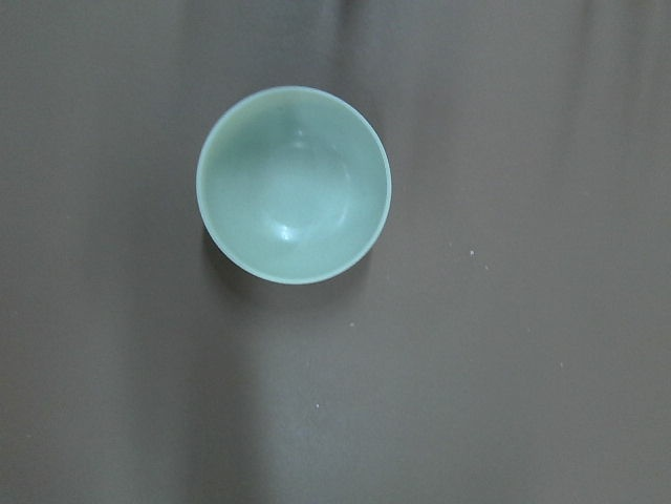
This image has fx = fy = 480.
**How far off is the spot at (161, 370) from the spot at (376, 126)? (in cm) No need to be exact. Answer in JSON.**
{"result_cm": 26}

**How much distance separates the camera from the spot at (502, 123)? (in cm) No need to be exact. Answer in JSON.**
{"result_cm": 41}

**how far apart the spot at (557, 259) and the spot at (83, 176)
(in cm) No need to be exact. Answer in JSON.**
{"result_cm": 40}

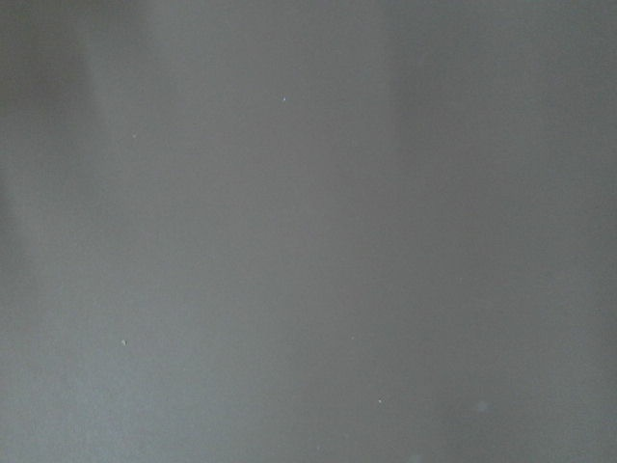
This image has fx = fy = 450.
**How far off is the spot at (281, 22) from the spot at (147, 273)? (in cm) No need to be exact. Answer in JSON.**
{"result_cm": 19}

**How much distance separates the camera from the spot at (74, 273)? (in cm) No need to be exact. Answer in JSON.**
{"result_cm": 30}

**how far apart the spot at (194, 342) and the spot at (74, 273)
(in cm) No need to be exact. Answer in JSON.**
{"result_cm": 9}

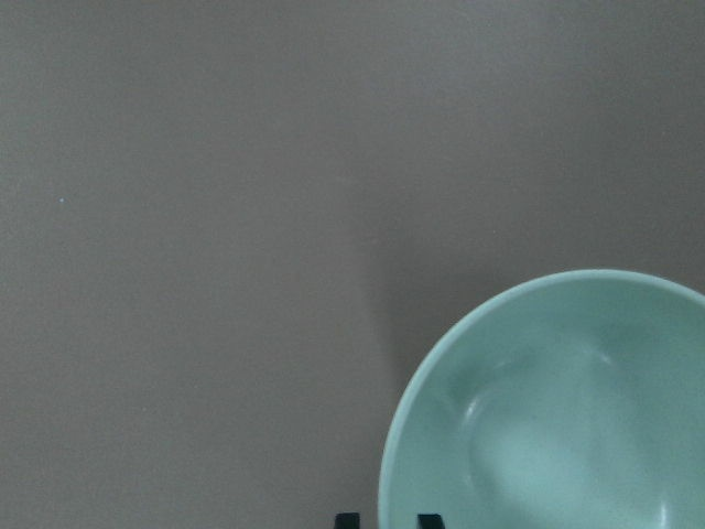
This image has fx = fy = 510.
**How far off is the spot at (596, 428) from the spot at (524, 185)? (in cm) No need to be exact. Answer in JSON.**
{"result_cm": 10}

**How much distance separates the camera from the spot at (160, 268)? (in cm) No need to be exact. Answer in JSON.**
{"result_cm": 20}

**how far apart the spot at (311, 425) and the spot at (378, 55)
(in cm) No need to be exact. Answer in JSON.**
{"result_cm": 16}

